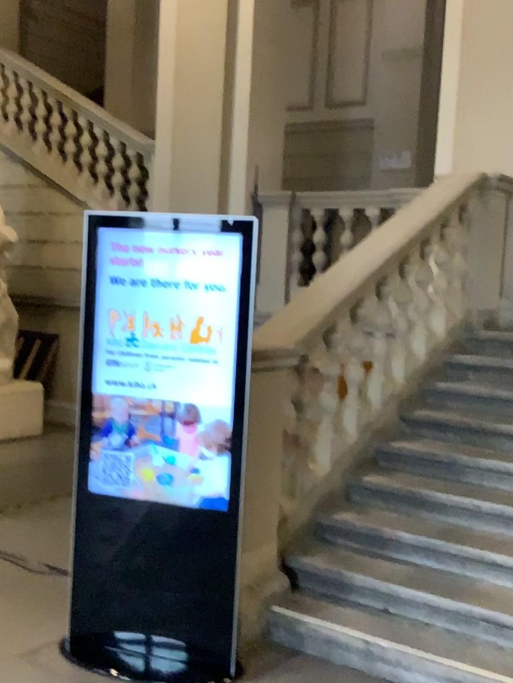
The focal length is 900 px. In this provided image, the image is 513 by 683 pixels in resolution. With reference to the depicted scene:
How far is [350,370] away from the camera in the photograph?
188 inches

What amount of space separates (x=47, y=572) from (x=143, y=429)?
1371 mm

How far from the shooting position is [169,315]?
11.8ft

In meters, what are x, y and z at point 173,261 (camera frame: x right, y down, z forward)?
(-0.33, -0.32, 3.60)

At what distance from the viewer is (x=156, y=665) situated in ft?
11.6

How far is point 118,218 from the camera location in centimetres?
369

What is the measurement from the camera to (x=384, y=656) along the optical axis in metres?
3.61

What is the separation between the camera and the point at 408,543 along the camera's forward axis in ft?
14.0

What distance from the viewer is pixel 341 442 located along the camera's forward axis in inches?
186

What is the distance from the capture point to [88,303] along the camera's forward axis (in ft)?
12.1

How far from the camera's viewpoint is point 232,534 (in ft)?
12.0

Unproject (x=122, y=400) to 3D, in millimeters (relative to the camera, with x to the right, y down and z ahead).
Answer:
(-546, 239, 3691)

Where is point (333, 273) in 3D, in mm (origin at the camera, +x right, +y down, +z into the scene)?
(401, -353, 4699)
